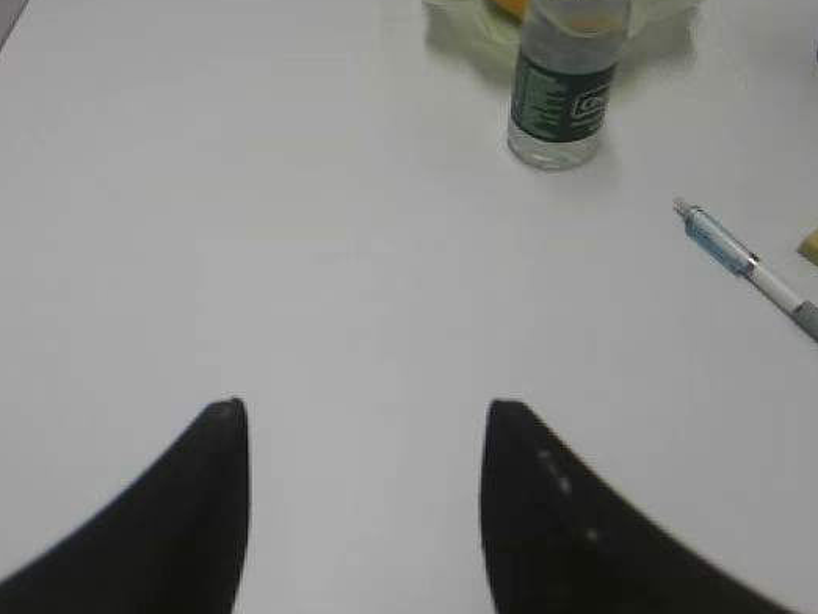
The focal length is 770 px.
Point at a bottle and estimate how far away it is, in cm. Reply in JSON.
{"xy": [574, 33], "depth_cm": 42.7}
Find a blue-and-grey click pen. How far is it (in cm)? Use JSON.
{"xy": [702, 229], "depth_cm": 45.2}
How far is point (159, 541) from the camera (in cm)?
7.9
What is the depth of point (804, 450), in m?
0.368
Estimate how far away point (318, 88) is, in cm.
56.8
